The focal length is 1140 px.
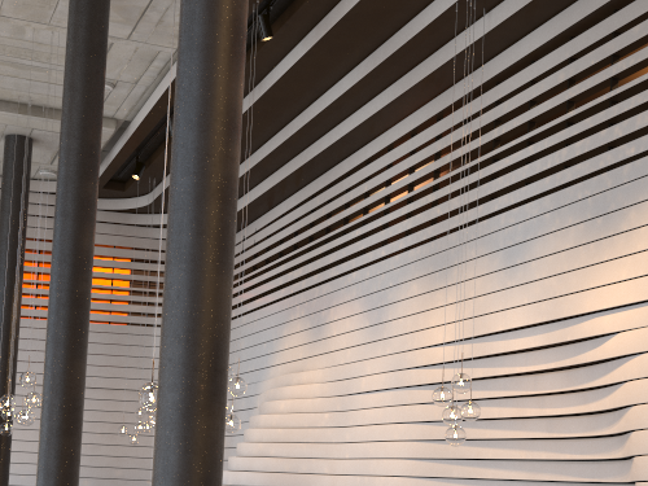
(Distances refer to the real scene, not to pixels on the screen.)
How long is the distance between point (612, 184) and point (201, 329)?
391cm

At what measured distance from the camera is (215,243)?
6098mm

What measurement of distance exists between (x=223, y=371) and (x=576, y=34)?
4965 millimetres

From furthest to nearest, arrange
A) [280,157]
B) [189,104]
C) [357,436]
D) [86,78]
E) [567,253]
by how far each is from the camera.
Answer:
[280,157] → [357,436] → [86,78] → [567,253] → [189,104]

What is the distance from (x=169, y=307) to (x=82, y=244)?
14.7ft

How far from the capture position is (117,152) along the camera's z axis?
16.1m

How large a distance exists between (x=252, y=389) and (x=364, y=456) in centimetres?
411

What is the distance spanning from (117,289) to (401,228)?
7884 mm

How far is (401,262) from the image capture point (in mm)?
11877

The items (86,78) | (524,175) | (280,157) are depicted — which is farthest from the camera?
(280,157)

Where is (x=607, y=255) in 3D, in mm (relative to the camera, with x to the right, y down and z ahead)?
(2092, 103, 8512)

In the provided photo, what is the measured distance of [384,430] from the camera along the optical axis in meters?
11.7

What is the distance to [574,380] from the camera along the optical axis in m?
9.05

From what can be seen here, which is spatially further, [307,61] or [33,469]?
[33,469]

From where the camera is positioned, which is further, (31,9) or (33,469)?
(33,469)

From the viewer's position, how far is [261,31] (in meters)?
11.3

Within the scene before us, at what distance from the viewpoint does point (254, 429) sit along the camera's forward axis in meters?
14.0

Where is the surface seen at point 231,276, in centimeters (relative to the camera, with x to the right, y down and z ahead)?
(-50, 18, 617)

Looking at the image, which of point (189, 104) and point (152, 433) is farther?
point (152, 433)

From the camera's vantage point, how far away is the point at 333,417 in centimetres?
1294

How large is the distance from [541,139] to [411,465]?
348 centimetres

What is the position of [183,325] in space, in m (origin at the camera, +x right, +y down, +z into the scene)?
(-0.74, 0.44, 5.98)

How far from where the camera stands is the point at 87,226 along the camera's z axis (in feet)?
34.0
